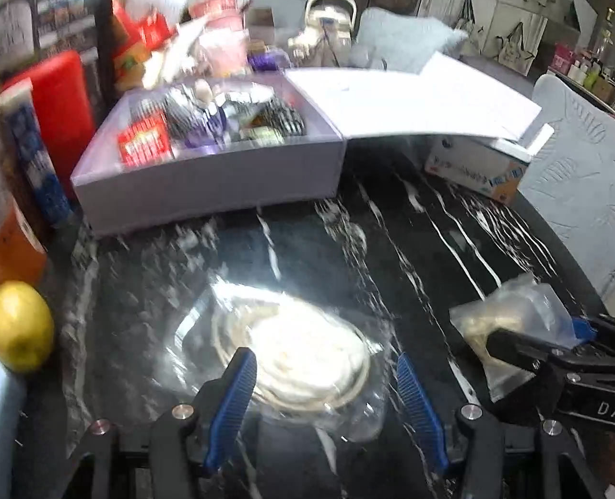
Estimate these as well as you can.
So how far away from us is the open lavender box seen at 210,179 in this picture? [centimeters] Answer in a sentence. Seen from the camera, the open lavender box seen at 210,179 lies at a depth of 21.5 cm.
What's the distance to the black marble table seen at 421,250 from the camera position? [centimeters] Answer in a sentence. The black marble table seen at 421,250 is at a depth of 23.0 cm.
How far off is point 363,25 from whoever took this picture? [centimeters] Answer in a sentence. In camera coordinates, point 363,25 has a depth of 71.7 cm.
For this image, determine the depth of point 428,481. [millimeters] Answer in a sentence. Point 428,481 appears at a camera distance of 113 mm.
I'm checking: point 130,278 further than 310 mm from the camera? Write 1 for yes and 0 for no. 0
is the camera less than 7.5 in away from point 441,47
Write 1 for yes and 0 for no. 0
